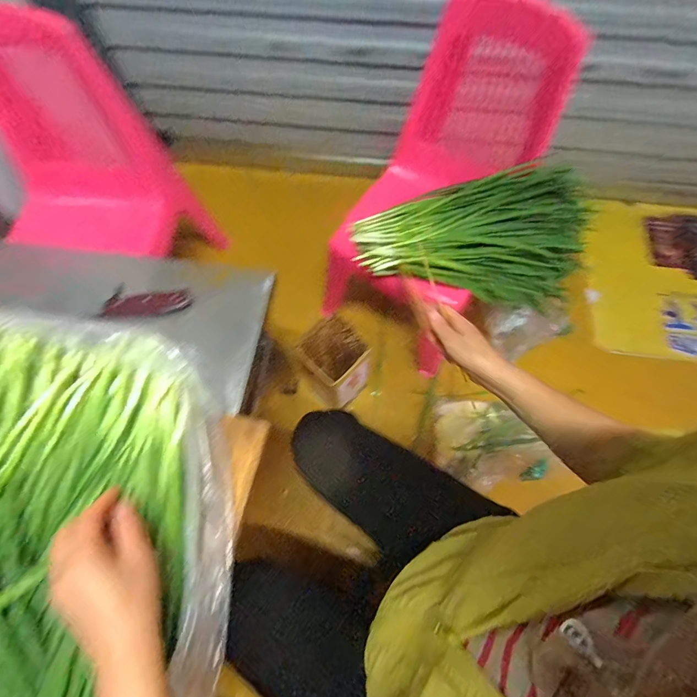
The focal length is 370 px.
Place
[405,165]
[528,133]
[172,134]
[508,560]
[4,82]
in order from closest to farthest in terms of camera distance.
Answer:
[508,560] < [4,82] < [528,133] < [405,165] < [172,134]

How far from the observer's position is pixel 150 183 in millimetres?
885

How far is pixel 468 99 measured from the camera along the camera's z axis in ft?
3.10

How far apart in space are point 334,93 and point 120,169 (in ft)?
2.12

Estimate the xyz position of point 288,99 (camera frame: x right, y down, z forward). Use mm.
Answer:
(-194, -803, 1191)

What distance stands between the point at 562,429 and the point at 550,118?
825 mm

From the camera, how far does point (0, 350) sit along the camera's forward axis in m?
0.40

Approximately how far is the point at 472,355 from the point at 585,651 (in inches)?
13.03

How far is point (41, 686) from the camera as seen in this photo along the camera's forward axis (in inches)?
12.48

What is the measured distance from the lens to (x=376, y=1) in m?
0.88

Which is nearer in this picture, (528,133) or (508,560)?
(508,560)

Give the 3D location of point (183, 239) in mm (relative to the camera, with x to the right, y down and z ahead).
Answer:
(-456, -301, 1018)

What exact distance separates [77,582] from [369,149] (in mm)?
1219

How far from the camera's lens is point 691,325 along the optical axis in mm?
962

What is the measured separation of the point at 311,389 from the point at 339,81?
0.89 meters

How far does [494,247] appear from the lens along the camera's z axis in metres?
0.71

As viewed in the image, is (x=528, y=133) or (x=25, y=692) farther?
(x=528, y=133)

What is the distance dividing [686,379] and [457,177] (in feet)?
2.58

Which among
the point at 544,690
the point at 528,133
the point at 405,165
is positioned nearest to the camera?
the point at 544,690

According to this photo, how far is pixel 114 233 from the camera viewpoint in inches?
38.74

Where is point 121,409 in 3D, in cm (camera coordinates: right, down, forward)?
(-24.6, 6.6, 40.1)

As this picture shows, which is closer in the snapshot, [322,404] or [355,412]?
[355,412]

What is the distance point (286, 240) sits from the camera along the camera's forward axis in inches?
64.96
